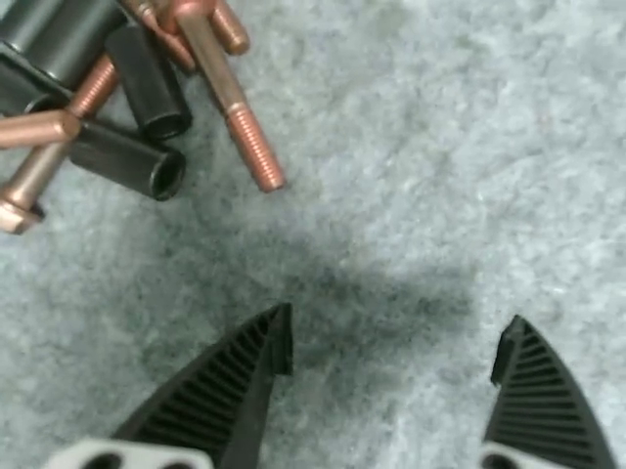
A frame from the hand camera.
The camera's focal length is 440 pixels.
Could you estimate how far the spot at (86, 273) is from the camera (cm)? Roughly 14.9 cm
Could you estimate how far the spot at (60, 319) is from the camera (cm)? Roughly 14.7 cm
Could you estimate how far the spot at (245, 235) is from the camera (cm)? Roughly 14.6 cm
